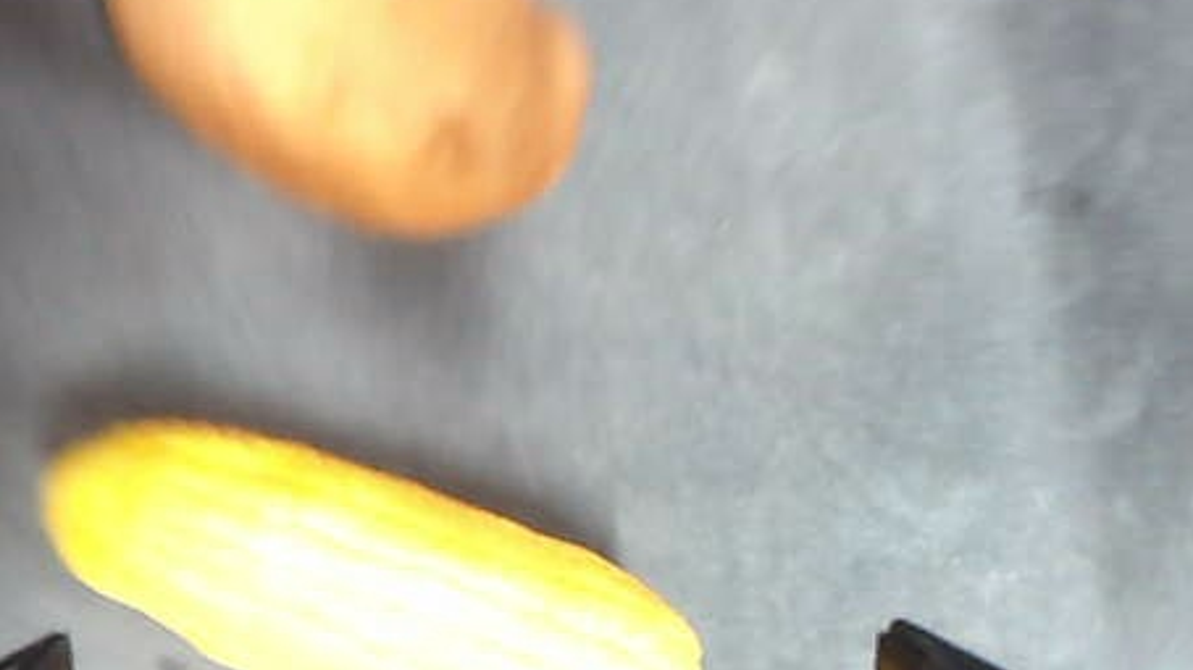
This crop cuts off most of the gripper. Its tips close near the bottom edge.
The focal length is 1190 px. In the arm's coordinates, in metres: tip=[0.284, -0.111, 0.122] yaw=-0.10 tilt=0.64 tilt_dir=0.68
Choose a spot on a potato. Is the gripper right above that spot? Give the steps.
Potato: at (311, 9)
Going straight down, the gripper lands at: (253, 612)
Offset right in the image ≈ 0.001 m
Offset up in the image ≈ 0.100 m
Image right, in the arm's axes = (cos(yaw), sin(yaw)) = (cos(-0.10), sin(-0.10)) = (0.995, -0.100)
Image up, in the arm's axes = (-sin(yaw), cos(yaw)) = (0.100, 0.995)
Move = offset right * image right + offset up * image up = 0.001 * (0.995, -0.100) + 0.100 * (0.100, 0.995) = (0.011, 0.099) m
Goal = tip + move = (0.284, -0.111) + (0.011, 0.099) = (0.295, -0.012) m
Length of the move = sqrt(0.011^2 + 0.099^2) = 0.100 m
Lined up (within 0.02 m)? 0.100 >= 0.02, so no
